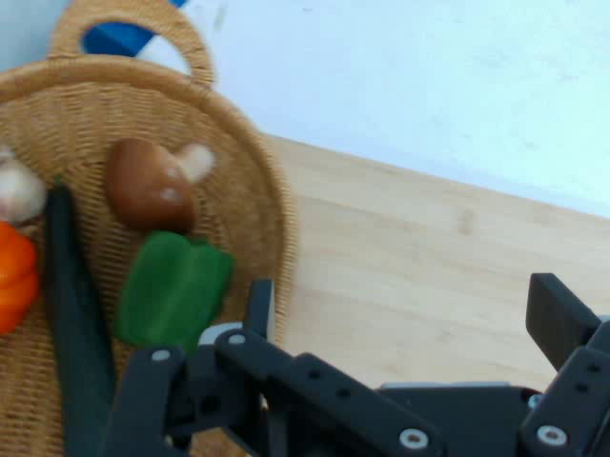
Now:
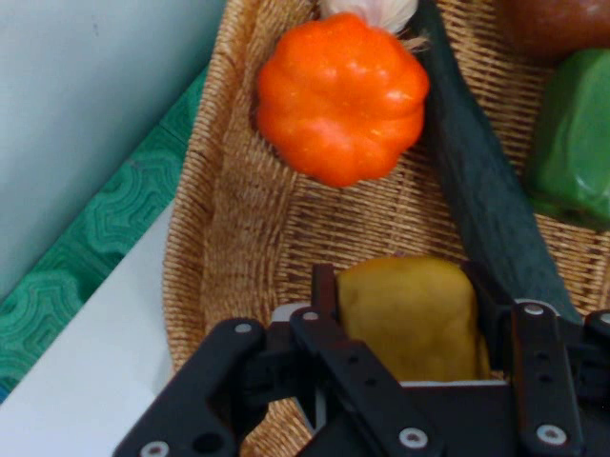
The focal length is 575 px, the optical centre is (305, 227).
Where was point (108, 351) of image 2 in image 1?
out of view
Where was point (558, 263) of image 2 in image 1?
hidden
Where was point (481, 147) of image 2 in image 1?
[73, 306]
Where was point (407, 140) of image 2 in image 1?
[16, 305]
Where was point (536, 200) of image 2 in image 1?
[121, 342]
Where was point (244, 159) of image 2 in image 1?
out of view
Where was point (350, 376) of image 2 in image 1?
on the gripper
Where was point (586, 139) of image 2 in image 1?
[134, 298]
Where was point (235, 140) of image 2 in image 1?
out of view
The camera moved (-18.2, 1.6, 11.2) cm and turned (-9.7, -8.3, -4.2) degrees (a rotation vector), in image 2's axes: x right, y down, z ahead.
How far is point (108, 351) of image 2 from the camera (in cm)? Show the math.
Match in image 1: out of view, so can't triangulate
Depth by eye ≈ 31.6 cm
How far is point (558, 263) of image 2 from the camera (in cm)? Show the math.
Match in image 1: hidden, so can't triangulate
Depth by eye ≈ 31.9 cm
